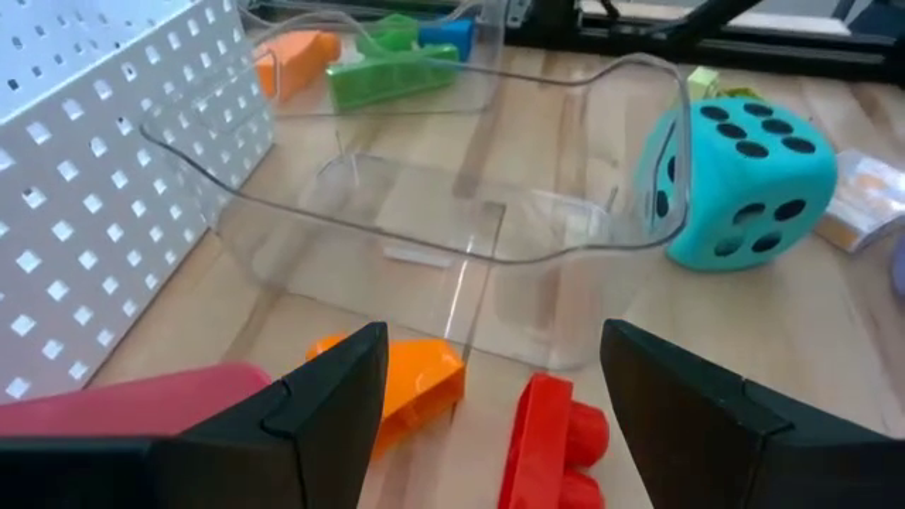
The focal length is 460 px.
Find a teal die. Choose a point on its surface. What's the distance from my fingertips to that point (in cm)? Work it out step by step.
Where the fingertips would meet: pixel (498, 338), depth ≈ 11.0 cm
Teal die: pixel (761, 154), depth ≈ 24.7 cm
Ahead = object depth - fingertip depth = 24.7 - 11.0 = 13.7 cm
Right of the fingertips ≈ 15.6 cm
Down from the fingertips ≈ -7.6 cm
Total distance = sqrt(ahead^2 + right^2 + down^2) = sqrt(13.7^2 + 15.6^2 + (-7.6)^2) = 22.1 cm
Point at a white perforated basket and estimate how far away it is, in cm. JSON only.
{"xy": [102, 224], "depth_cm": 23.3}
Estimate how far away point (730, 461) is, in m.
0.063
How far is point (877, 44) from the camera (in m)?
0.477
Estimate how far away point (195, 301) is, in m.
0.276
